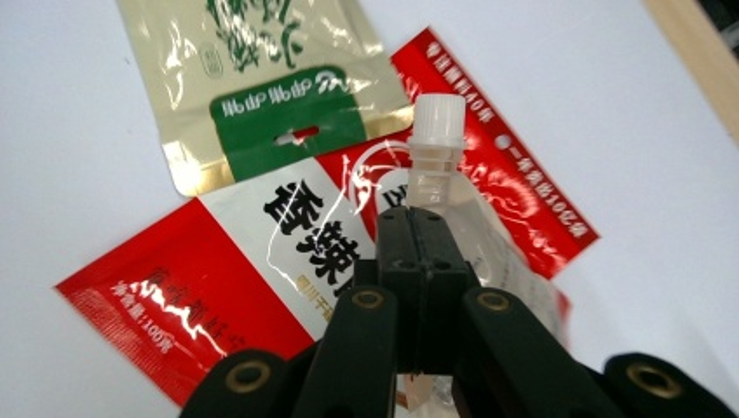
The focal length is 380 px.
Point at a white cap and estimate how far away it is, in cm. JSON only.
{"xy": [440, 108], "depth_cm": 15.3}
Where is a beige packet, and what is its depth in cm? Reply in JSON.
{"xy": [267, 72], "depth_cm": 20.5}
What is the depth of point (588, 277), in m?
0.225
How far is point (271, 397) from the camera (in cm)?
5.2
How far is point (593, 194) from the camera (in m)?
0.237
